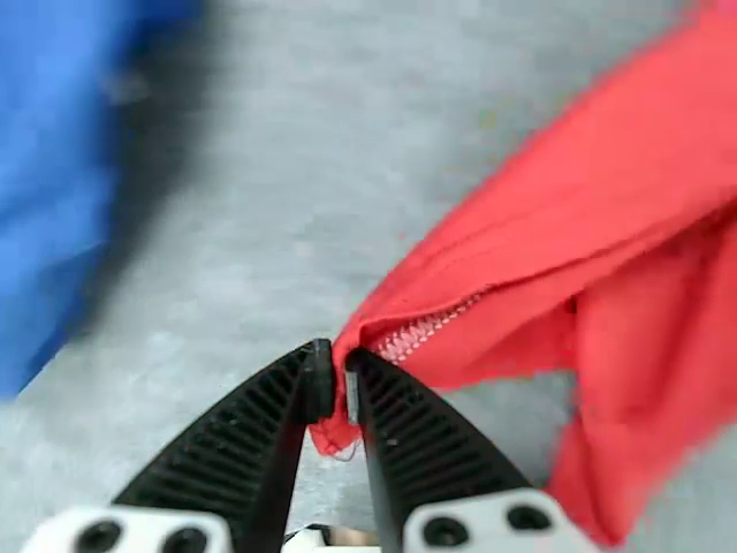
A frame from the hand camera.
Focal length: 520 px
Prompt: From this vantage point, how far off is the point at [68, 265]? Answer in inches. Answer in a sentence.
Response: That's 6.9 inches.

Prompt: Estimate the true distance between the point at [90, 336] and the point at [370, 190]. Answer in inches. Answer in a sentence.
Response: It's about 5.5 inches.

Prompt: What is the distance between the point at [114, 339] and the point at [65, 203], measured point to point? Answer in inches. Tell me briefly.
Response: 3.4 inches or so.

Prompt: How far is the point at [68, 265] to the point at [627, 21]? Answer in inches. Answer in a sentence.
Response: The distance is about 8.5 inches.

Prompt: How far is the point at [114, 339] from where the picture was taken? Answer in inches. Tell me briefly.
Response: 9.2 inches.

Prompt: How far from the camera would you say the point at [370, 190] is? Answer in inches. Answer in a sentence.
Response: It's 8.4 inches away.

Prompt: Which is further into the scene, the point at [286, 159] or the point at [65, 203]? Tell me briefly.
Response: The point at [286, 159].

